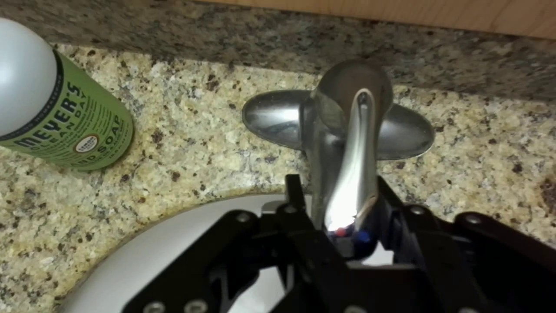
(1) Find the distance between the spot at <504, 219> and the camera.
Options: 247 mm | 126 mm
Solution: 247 mm
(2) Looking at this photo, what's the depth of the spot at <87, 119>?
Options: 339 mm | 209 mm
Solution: 209 mm
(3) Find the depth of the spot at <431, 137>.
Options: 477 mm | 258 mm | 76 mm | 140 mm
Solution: 258 mm
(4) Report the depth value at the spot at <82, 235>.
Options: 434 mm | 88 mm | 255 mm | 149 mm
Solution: 255 mm
